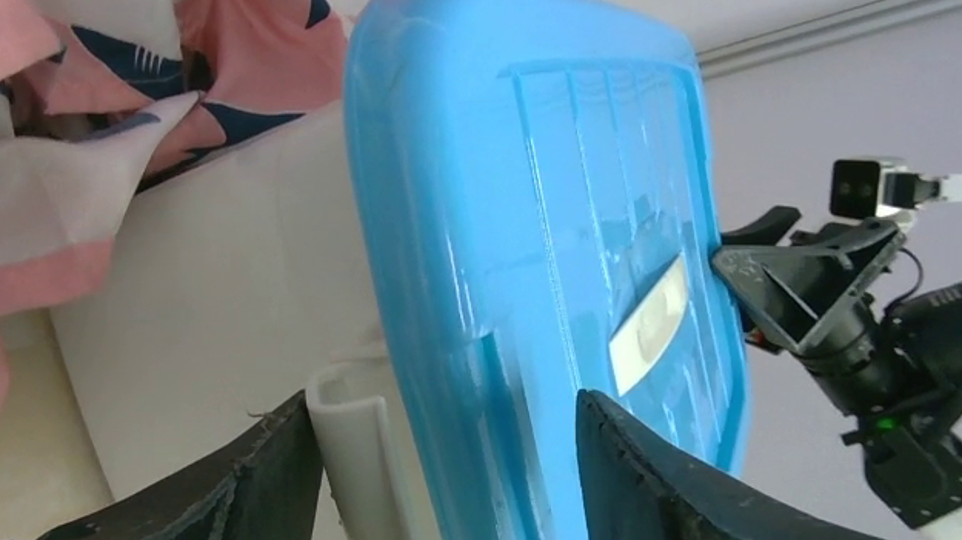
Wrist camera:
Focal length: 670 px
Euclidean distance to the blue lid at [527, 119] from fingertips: 7.3 cm
